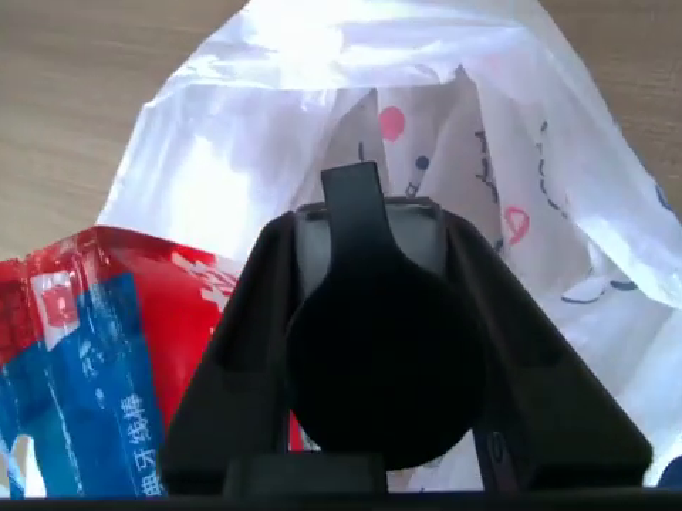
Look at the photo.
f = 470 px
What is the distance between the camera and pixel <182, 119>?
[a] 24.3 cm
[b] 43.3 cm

a

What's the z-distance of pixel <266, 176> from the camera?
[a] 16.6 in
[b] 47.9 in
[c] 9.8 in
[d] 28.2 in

c

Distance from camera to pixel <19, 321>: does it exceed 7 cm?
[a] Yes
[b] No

a

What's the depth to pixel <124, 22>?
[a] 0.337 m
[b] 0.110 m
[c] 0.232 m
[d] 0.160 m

a

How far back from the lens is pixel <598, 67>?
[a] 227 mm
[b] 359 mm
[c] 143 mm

a

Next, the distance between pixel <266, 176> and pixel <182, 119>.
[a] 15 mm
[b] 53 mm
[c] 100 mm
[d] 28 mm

b

